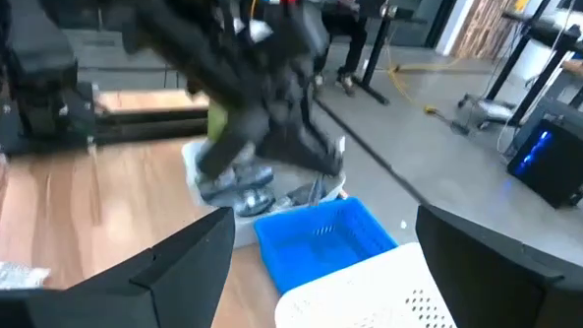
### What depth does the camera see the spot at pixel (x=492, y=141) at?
Close to 2873 mm.

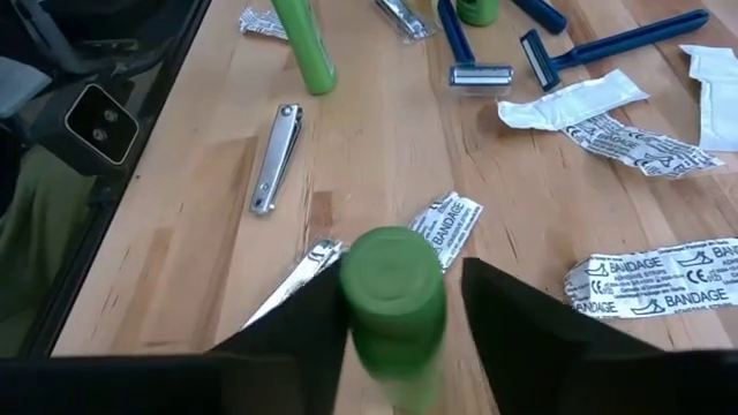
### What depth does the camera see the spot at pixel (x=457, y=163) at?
Close to 215 mm.

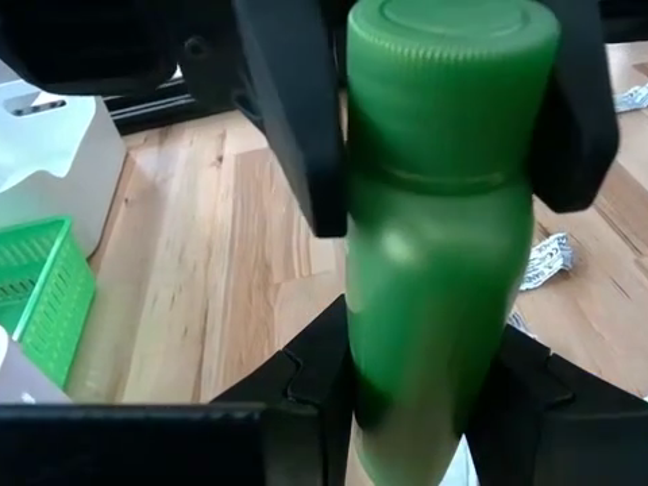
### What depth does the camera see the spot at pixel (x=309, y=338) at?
Close to 81 mm.

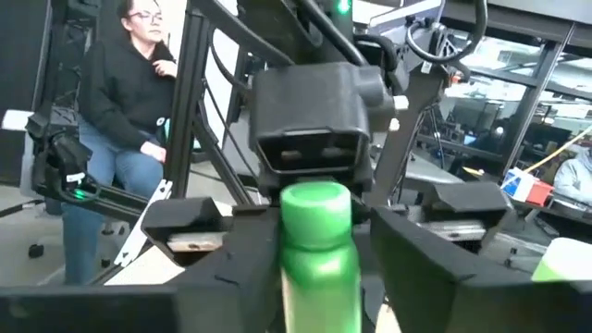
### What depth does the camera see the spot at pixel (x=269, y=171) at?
Close to 144 mm.

